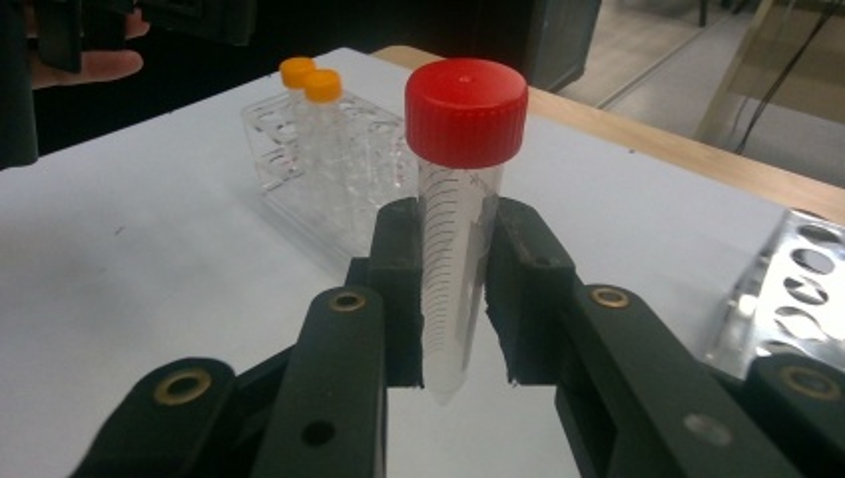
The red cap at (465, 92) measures 1.8 cm across.
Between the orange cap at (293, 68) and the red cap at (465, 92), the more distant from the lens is the orange cap.
